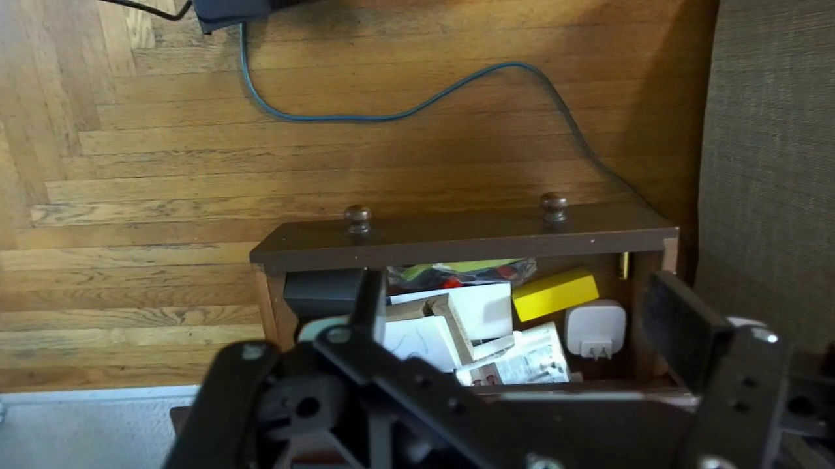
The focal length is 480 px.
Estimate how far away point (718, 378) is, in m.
0.096
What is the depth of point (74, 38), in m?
0.970
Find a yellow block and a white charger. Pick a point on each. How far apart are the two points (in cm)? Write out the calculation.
Yellow block: at (554, 294), depth ≈ 47.7 cm
White charger: at (595, 326), depth ≈ 49.3 cm
Difference across the image ≈ 5.8 cm
Depth difference = 49.3 - 47.7 = 1.6 cm
Distance = √(difference across the image² + depth difference²) = √(5.8² + 1.6²) = 6.0 cm
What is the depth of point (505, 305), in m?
0.496
